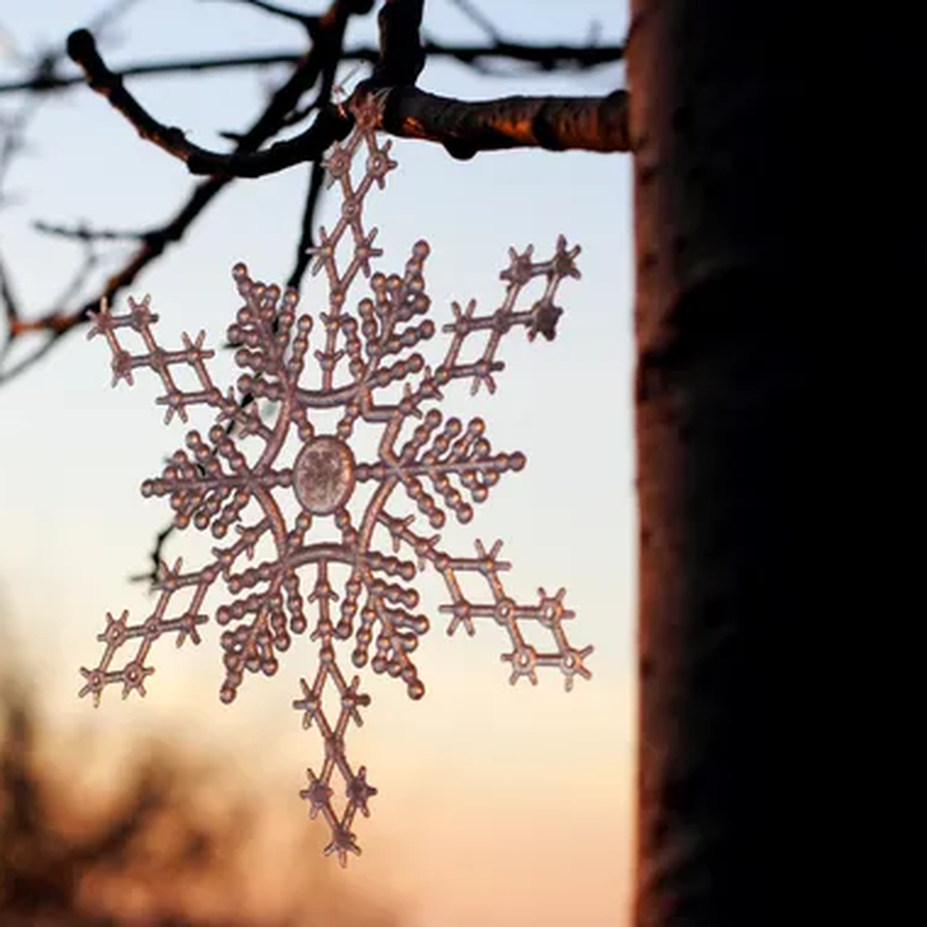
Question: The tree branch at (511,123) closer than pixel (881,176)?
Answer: No

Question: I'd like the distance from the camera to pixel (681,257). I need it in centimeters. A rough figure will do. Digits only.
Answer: 42

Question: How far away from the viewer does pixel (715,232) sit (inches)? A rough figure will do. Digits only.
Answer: 16

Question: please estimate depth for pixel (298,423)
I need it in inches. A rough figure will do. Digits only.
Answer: 23

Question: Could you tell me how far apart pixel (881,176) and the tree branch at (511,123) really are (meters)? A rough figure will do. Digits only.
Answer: 0.11

